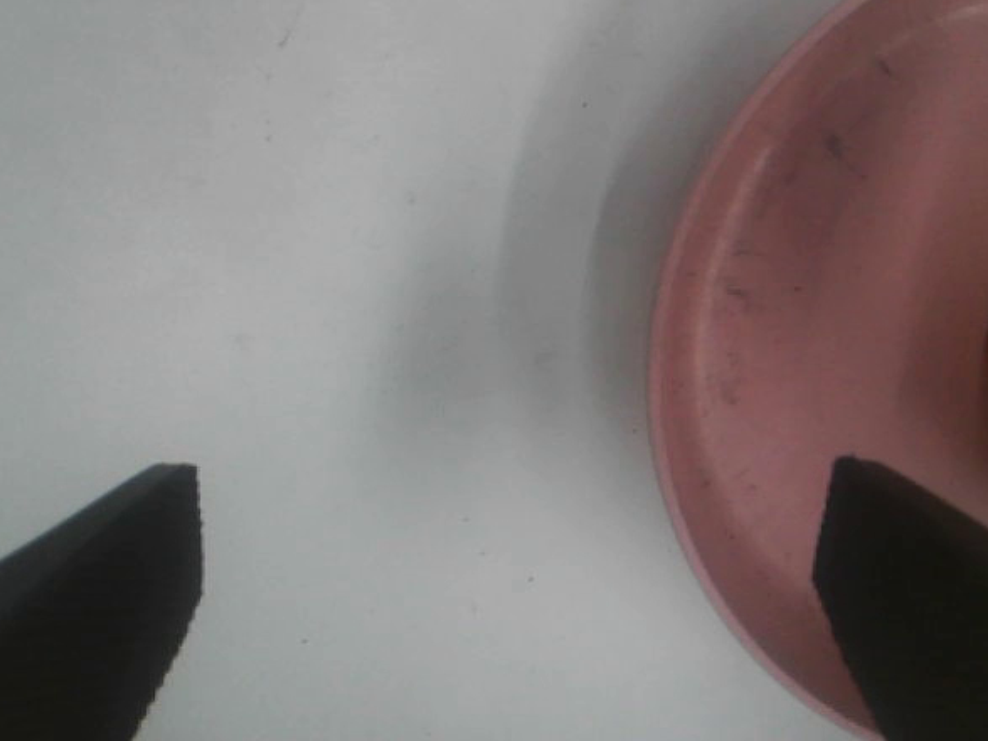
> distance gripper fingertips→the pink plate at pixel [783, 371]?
11.9 cm.
